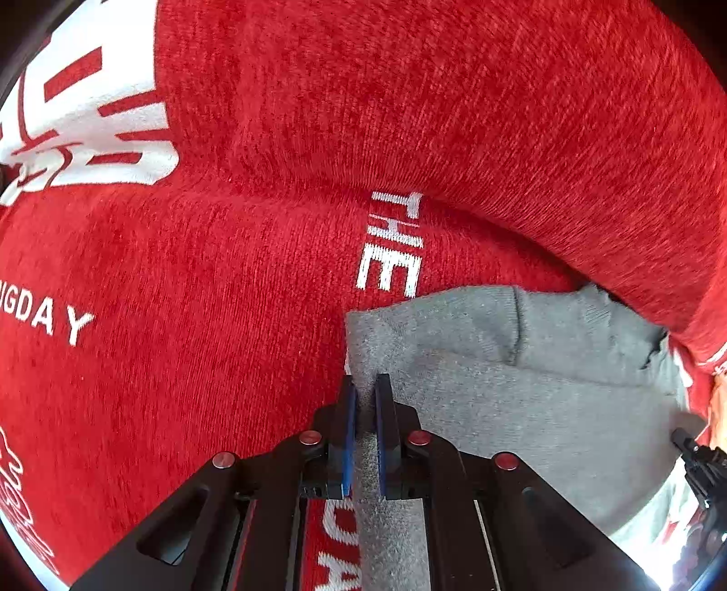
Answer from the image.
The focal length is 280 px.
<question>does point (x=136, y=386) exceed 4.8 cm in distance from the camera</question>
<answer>yep</answer>
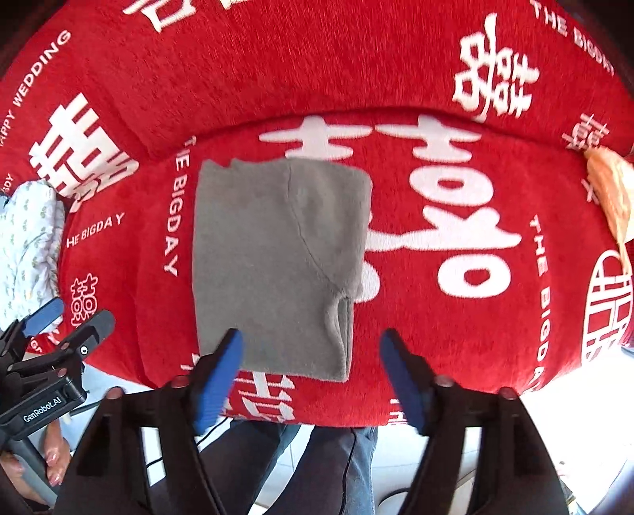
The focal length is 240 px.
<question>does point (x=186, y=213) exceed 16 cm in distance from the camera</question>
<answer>yep</answer>
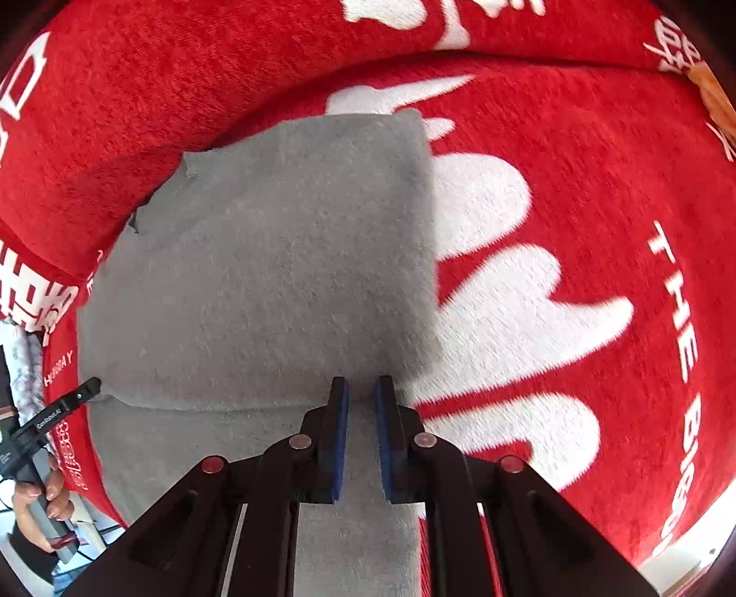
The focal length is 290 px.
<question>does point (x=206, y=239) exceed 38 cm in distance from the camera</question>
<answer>nope</answer>
